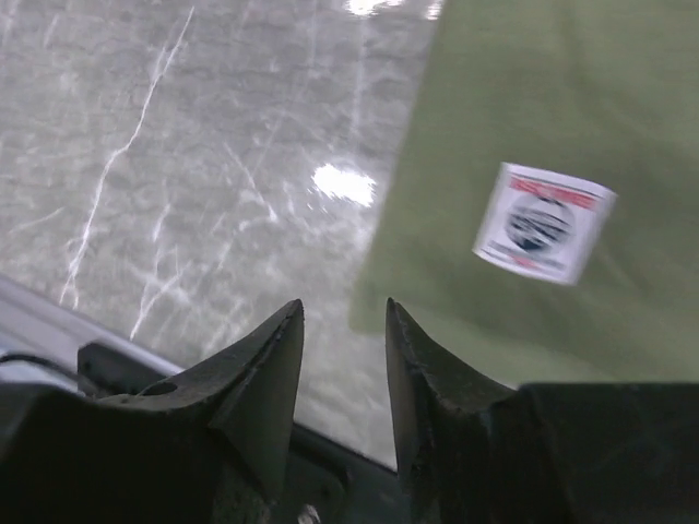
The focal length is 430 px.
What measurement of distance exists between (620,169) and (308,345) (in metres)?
0.17

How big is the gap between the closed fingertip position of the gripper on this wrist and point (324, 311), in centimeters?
7.6

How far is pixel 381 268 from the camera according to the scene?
0.20m

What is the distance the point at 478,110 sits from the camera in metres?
0.17

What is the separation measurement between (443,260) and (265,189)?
9.4cm

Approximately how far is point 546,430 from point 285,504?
27.9 centimetres

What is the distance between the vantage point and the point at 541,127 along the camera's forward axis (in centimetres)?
16.4

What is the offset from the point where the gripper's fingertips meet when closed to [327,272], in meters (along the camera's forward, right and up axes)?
(0.067, -0.010, 0.012)

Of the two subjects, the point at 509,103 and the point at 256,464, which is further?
the point at 509,103

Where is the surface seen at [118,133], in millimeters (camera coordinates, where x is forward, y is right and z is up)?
(234, -132, 69)

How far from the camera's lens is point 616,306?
17.5 centimetres

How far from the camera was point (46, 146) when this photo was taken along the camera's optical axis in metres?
0.26

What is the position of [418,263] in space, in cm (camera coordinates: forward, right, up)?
(19.8, 2.8, -0.2)

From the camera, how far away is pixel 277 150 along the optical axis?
0.670 ft

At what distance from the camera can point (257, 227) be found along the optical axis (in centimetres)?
22.2

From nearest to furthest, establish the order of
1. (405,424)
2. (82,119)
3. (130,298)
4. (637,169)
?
1. (405,424)
2. (637,169)
3. (82,119)
4. (130,298)

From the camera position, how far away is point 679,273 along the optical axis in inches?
6.42

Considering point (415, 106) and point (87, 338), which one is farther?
point (87, 338)

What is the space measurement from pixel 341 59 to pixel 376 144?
3.8 centimetres

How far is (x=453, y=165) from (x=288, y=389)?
11.3 centimetres

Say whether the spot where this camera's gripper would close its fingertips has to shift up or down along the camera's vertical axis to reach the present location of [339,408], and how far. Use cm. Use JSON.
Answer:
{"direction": "down", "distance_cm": 6.5}

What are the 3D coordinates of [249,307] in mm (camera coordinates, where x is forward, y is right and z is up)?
(240, -61, -27)

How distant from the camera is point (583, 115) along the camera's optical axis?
0.518 ft

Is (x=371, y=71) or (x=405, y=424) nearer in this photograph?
(x=405, y=424)

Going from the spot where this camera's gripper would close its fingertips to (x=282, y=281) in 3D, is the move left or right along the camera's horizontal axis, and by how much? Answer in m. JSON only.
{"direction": "left", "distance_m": 0.035}

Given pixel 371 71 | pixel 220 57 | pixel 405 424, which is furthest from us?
pixel 220 57

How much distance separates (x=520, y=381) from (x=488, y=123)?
117 mm
